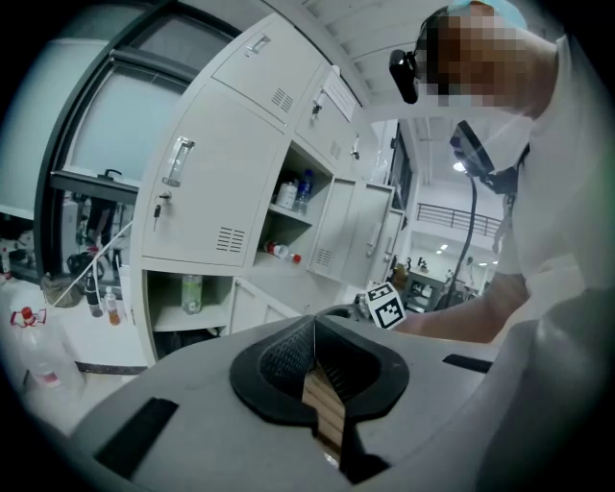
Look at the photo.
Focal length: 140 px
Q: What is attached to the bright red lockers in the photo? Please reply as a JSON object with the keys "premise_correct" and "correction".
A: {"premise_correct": false, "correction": "The lockers are white or pale grey, not bright red."}
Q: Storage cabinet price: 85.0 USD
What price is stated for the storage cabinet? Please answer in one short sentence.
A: The stated price of the storage cabinet is 85.0 USD.
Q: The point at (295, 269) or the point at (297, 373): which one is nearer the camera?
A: point at (297, 373)
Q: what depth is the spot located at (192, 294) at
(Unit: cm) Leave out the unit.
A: 40.3
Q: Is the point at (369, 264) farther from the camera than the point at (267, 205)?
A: Yes
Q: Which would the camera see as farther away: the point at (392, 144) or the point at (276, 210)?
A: point at (392, 144)
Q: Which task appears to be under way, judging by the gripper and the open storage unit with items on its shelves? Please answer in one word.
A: Organizing
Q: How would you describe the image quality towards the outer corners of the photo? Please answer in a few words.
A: Dark, with heavy fisheye vignetting.
